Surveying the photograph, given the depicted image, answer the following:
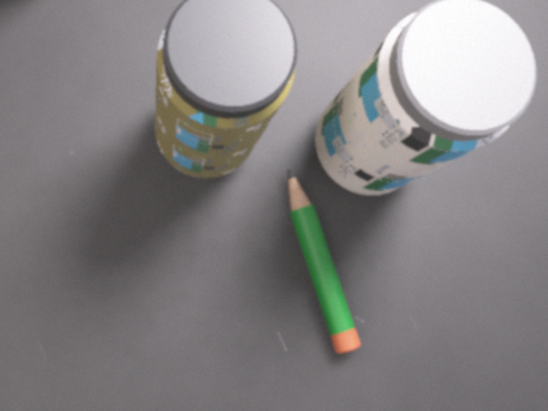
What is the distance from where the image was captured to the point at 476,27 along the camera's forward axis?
12.40 inches

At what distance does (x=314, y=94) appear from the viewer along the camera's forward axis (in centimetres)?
46.0

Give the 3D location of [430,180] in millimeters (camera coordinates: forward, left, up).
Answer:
(465, -101, 17)

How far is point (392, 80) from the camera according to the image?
0.316 meters

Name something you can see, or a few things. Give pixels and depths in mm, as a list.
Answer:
- marker (321, 269): 429 mm
- jar (427, 96): 306 mm

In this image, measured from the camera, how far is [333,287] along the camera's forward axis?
0.429m

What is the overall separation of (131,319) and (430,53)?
0.756 ft

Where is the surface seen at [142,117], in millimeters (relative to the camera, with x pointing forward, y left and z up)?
(439, 82, 55)

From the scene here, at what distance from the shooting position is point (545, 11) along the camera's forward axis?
498 mm

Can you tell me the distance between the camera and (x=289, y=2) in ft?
1.532

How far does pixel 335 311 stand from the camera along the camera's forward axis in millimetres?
427

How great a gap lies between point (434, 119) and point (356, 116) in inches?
2.53

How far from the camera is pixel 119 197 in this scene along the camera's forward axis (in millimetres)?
430
